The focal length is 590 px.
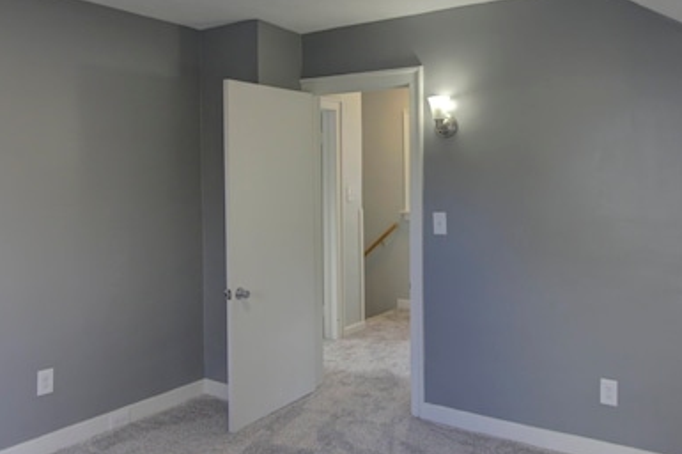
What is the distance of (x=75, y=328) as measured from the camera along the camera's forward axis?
130 inches

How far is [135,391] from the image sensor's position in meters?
3.59

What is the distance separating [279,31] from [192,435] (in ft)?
7.94

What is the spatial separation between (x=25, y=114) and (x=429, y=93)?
6.89ft

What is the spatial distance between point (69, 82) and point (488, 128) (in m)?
2.24

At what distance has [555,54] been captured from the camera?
2860 millimetres

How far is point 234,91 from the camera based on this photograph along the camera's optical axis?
3.19m

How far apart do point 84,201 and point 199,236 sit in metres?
0.81

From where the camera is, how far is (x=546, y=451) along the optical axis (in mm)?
3016

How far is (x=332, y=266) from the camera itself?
5.10m

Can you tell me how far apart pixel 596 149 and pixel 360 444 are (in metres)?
1.93

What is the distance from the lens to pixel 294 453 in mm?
3097

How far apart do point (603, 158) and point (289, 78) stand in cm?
198

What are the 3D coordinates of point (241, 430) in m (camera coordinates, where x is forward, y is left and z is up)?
(3.37, 0.54, -1.12)

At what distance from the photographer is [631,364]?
9.10 feet

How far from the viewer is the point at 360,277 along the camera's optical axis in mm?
5471

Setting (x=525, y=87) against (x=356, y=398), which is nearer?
(x=525, y=87)

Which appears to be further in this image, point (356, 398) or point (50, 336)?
point (356, 398)

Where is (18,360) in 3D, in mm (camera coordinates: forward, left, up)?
(3060, 1585, -654)

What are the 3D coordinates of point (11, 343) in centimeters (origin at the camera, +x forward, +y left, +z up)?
(303, 161, -56)

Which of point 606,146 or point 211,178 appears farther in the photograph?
point 211,178
